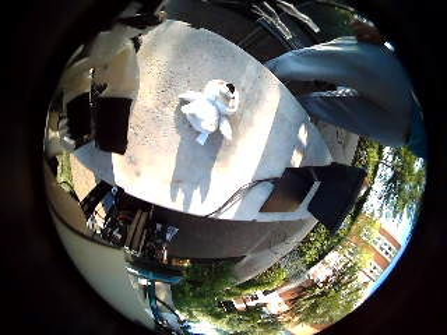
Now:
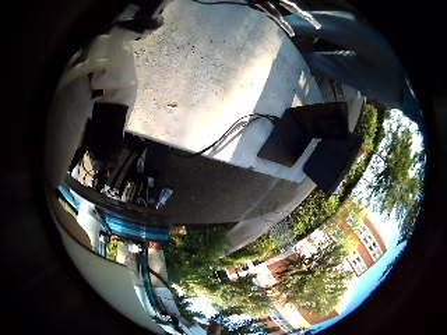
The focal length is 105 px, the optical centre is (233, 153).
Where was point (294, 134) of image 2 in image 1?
[295, 186]
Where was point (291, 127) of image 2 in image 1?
[291, 181]
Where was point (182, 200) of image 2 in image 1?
[187, 237]
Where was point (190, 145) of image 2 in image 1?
[196, 212]
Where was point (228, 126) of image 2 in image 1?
[229, 195]
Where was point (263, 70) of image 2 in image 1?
[262, 136]
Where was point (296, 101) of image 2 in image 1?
[296, 156]
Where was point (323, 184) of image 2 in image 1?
[327, 222]
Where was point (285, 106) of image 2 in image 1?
[285, 165]
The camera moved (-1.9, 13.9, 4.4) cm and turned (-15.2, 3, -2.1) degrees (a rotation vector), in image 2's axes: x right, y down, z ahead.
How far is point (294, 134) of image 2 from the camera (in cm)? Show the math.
Match in image 1: (295, 186)
Lens distortion: too large to triangulate
Depth ≈ 47.7 cm
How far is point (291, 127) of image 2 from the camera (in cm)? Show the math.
Match in image 1: (291, 181)
Lens distortion: too large to triangulate
Depth ≈ 44.5 cm
